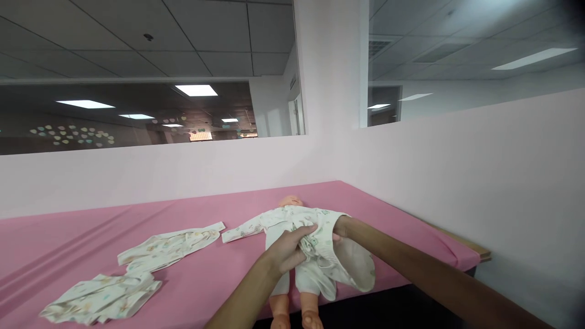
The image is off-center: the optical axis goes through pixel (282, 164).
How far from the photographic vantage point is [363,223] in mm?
305

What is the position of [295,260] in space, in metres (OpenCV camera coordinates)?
(0.024, 0.242, 0.276)

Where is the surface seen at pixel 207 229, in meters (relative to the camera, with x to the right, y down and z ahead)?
(-0.307, 0.352, 0.593)

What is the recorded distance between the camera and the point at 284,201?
63.5cm

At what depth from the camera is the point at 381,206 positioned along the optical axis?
2.155 feet

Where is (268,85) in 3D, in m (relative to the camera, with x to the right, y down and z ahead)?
(-0.203, -1.470, 2.043)

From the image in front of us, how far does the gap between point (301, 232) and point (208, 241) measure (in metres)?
0.464

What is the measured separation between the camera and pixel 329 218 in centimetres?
30.4

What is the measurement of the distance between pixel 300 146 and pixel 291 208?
621 mm

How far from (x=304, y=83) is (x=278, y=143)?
20.75 inches

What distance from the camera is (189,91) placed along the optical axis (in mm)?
2421

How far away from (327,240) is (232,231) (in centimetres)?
42.0

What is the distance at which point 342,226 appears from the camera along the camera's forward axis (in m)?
0.310

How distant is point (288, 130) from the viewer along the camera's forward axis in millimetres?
2269

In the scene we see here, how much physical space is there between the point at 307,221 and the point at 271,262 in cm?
11.3

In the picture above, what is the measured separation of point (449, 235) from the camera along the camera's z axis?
49.0cm

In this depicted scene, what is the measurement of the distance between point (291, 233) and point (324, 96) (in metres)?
0.983

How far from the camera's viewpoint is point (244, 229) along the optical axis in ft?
1.800
